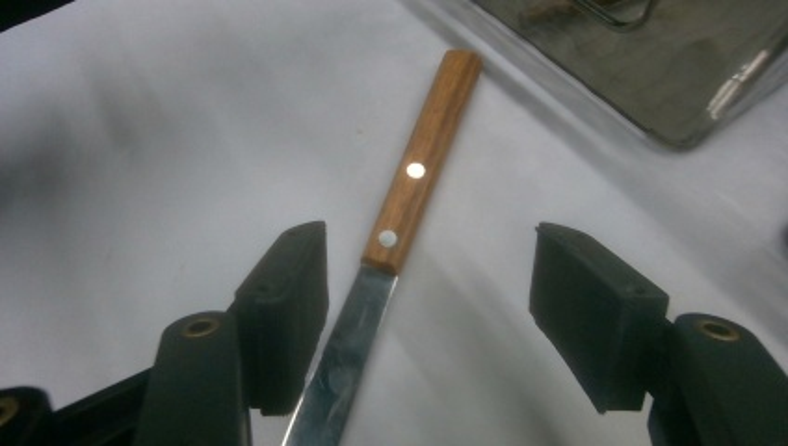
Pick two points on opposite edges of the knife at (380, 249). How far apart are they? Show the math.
Actual span ≈ 1.3 cm
Edge pixels: (366, 244), (404, 259)
Span in pixels = √((404 - 366)² + (259 - 244)²) = 41 px
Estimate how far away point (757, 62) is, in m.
0.106
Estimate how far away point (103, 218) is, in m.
0.160
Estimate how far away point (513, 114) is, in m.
0.160
